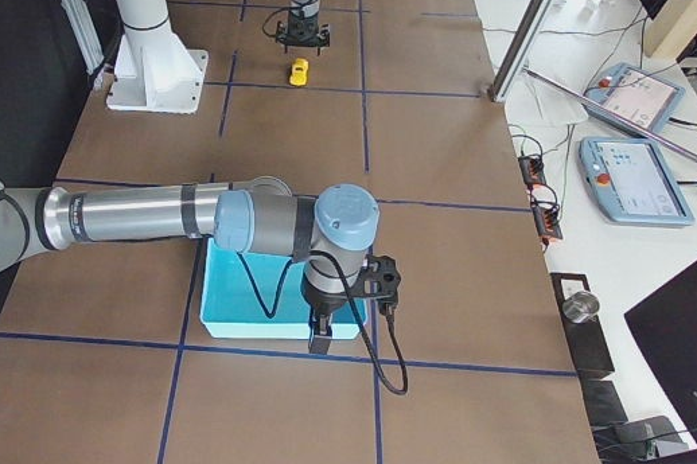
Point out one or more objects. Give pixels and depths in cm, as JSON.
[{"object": "small metal cup", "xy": [580, 305], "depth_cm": 108.7}, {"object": "turquoise plastic bin", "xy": [245, 296], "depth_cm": 107.3}]
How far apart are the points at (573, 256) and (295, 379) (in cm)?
80.3
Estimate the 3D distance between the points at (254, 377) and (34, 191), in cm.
54.3
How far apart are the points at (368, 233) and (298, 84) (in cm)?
99.1
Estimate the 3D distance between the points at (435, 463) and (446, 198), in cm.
61.0
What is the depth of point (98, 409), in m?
0.954
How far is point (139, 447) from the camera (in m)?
0.916
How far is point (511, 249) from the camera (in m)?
1.156
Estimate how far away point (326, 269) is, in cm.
63.0
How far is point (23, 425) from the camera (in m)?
0.938
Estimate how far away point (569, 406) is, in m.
0.956
